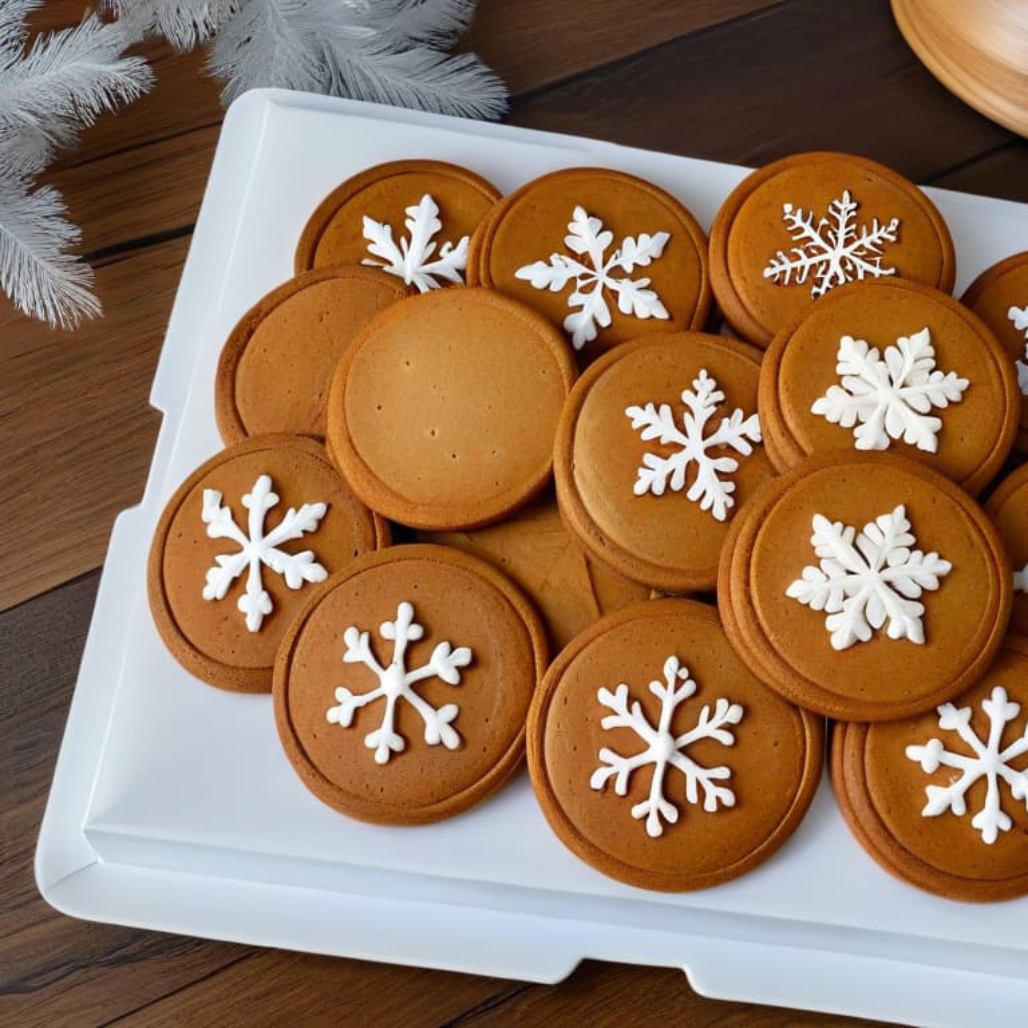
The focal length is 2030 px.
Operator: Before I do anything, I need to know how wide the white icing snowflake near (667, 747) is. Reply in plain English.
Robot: It measures about 4.2 centimeters.
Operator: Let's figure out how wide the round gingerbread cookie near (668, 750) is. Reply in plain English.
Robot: That'd be about 7.4 centimeters.
